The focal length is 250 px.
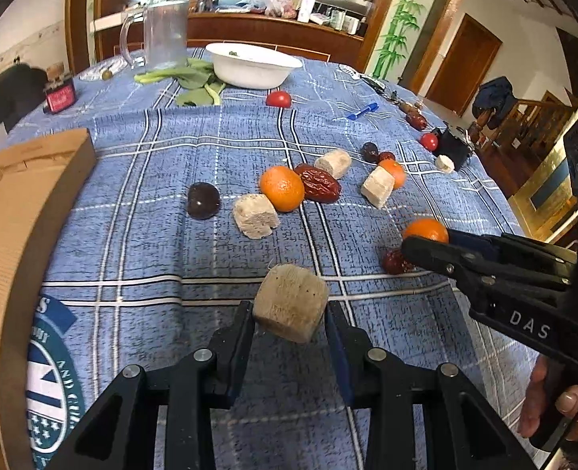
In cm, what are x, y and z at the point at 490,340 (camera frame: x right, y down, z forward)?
(18.9, 9.6, 15.6)

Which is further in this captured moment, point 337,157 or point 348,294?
point 337,157

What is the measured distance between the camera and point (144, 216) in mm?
163

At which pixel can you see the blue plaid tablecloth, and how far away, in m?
(163, 254), 0.149 m

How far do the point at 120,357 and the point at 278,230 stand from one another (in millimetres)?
140

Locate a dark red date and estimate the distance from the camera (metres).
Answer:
[395, 261], 0.169 metres

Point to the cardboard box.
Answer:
(23,198)

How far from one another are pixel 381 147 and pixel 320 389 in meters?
0.284

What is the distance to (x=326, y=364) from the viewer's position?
0.131 m

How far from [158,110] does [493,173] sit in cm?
310.8

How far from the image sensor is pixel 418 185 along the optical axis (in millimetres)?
263

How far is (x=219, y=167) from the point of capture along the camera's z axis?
0.205 meters

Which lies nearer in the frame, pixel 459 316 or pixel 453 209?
pixel 459 316

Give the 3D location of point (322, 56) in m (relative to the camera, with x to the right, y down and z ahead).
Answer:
(0.124, -0.677, 0.741)

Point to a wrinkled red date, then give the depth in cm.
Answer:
(317, 183), 19.5 cm

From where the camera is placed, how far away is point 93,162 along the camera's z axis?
0.176 m

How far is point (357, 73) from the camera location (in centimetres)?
49.6

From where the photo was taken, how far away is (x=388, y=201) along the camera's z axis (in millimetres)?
226

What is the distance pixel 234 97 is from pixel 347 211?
0.231 meters

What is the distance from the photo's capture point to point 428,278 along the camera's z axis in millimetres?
180

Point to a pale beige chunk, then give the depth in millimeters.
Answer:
(291,308), 103 millimeters

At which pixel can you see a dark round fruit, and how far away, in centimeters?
(203, 200), 16.4 centimeters

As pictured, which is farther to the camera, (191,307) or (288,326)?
(191,307)
